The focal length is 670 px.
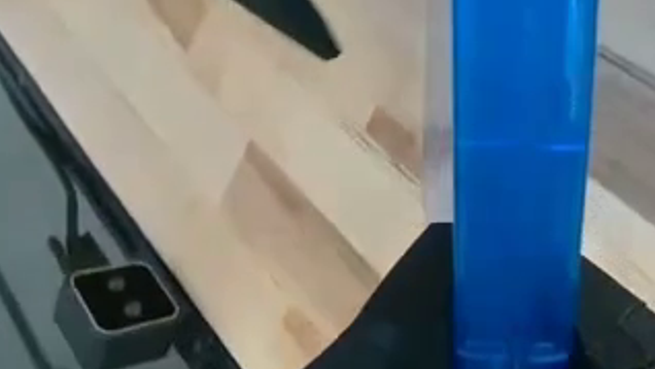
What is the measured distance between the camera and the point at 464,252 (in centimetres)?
6.7

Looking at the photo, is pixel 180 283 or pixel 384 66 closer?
pixel 384 66

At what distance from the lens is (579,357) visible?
0.06 m

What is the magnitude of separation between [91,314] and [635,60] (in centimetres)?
26.6

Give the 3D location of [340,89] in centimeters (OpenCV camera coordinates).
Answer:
(0.7, -4.3, 29.9)

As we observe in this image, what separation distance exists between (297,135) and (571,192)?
10.13 inches

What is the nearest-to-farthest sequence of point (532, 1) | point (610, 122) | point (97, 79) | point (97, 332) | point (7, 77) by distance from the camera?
1. point (532, 1)
2. point (610, 122)
3. point (97, 332)
4. point (97, 79)
5. point (7, 77)

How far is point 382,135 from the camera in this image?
284mm

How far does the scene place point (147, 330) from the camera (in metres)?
0.34

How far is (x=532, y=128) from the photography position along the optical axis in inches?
2.48

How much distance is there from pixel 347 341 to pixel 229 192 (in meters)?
0.29

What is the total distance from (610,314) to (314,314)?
0.25m

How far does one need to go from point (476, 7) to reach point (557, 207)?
2.1 centimetres

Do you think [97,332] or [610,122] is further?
[97,332]

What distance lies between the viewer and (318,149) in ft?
1.01

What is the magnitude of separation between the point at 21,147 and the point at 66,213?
0.09 metres

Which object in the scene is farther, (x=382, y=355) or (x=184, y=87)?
(x=184, y=87)

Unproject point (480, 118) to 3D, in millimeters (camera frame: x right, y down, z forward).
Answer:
(15, -6, 64)

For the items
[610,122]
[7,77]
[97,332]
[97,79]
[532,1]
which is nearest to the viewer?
[532,1]

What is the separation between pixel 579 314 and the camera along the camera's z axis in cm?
7.0

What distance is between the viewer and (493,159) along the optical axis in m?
0.06

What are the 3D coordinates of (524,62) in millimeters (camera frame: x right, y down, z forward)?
(19, -12, 61)

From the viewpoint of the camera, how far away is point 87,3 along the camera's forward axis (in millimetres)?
443
